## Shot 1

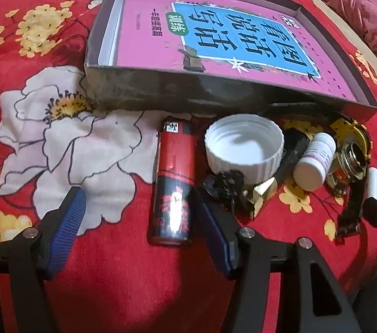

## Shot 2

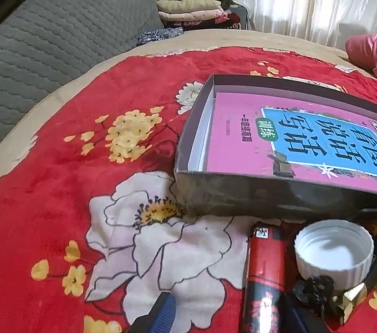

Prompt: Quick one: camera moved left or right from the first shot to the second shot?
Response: Left.

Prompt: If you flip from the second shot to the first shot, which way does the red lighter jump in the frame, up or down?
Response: Up.

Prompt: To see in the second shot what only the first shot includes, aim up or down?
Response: Down.

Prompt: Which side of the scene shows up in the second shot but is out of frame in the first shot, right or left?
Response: Left.

